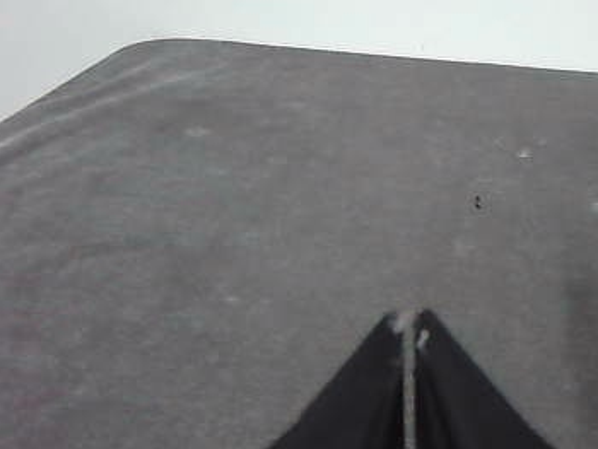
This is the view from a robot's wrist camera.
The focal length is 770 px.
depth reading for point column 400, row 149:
54.8cm.
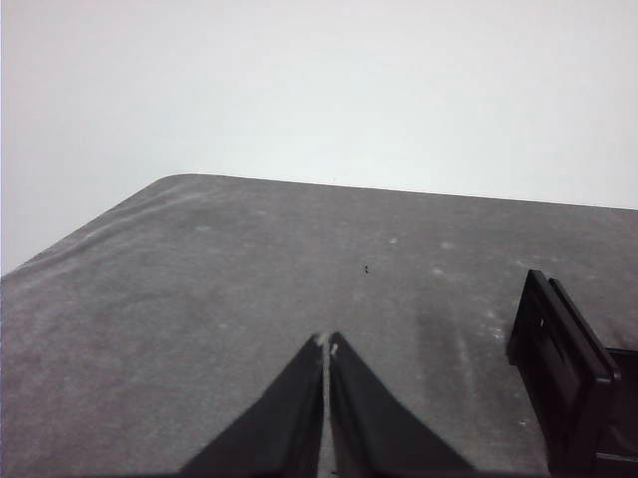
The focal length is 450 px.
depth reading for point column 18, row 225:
83.6cm.
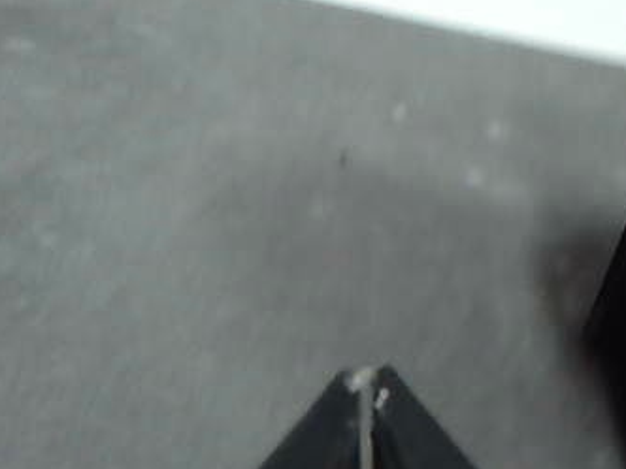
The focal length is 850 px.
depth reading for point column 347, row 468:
10.0cm.
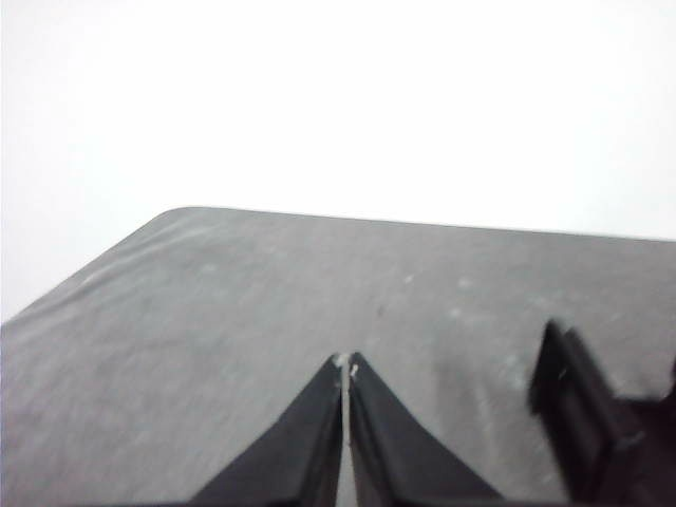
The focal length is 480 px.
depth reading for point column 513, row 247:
67.1cm.
